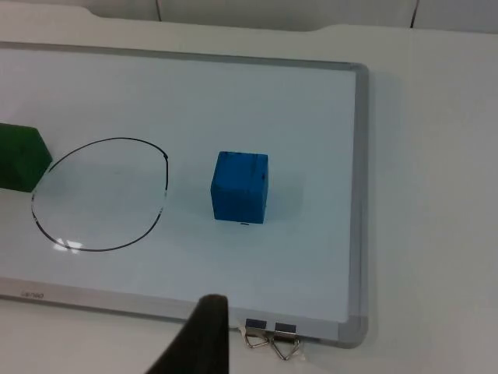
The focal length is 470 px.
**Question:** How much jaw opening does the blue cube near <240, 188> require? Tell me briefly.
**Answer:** About 2.1 inches across.

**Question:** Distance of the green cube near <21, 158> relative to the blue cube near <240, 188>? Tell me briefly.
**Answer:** ~9.1 inches

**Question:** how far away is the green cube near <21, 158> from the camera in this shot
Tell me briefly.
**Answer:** Somewhere near 19.2 inches.

